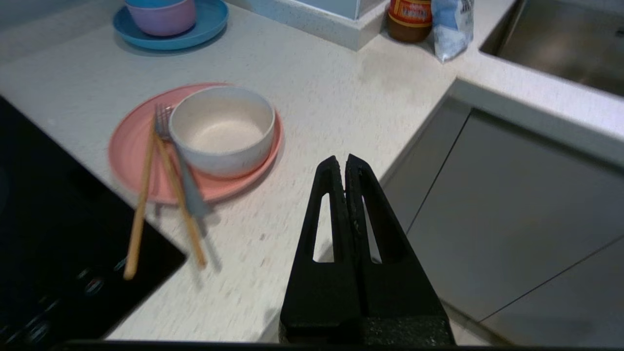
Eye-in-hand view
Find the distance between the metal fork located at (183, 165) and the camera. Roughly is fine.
345 millimeters

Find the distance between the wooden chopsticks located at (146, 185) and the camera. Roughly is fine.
319 millimeters

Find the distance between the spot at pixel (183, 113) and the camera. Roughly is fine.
362 millimeters

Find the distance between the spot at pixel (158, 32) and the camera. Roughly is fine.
522 millimeters

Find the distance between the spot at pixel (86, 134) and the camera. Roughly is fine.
407 millimeters

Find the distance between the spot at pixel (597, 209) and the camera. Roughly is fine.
530 millimeters

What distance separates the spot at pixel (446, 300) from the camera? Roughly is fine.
1022 millimeters

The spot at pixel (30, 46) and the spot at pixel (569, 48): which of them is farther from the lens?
The spot at pixel (569, 48)

